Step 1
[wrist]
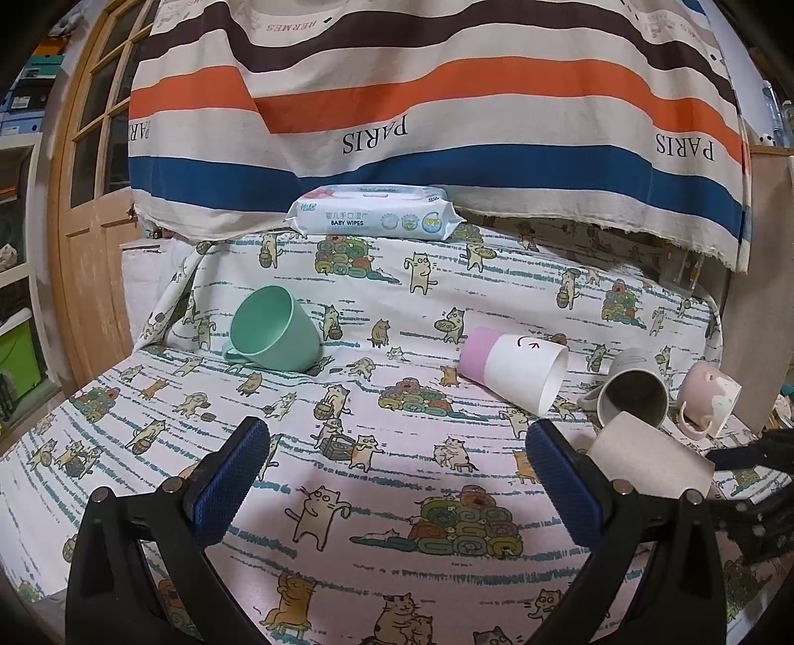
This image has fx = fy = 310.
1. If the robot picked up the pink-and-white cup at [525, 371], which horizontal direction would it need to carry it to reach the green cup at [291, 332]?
Left
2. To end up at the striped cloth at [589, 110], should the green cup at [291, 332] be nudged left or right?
Right
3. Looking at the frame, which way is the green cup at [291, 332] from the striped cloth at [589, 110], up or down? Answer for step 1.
Down
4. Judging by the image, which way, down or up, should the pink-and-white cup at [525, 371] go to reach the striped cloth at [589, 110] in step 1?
Up
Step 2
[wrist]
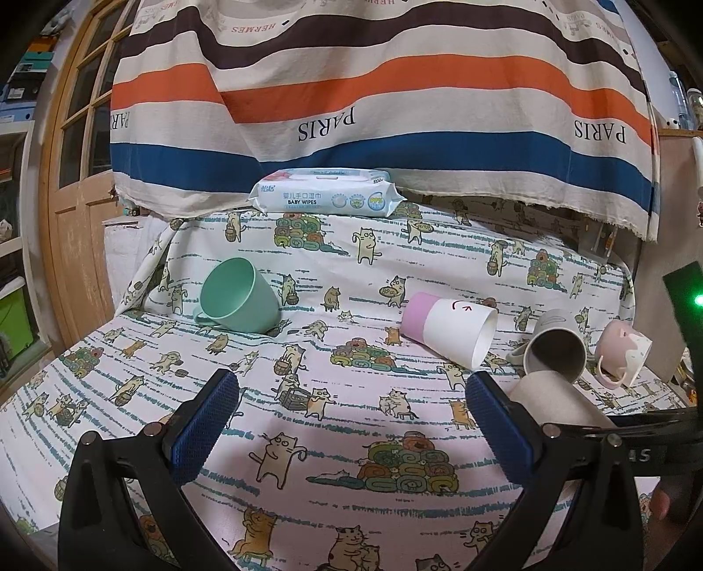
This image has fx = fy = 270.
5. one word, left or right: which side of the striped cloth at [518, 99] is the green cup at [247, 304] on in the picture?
Left
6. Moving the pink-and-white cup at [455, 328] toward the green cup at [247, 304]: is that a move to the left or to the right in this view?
Left
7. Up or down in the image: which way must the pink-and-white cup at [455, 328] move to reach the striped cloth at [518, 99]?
Up
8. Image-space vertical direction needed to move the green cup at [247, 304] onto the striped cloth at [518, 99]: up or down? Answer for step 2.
Up
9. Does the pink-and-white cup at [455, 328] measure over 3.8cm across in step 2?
Yes
